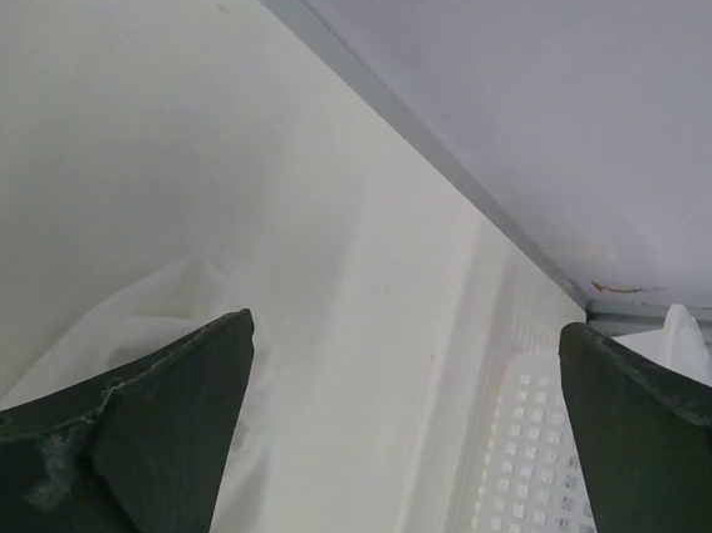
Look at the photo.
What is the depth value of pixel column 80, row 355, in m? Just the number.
0.159
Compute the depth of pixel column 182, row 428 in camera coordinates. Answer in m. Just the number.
0.109
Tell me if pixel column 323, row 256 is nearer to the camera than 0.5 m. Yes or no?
Yes.
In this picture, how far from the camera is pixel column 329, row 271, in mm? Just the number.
232
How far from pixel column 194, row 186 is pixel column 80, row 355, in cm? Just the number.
6.2
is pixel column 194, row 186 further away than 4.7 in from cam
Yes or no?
Yes.
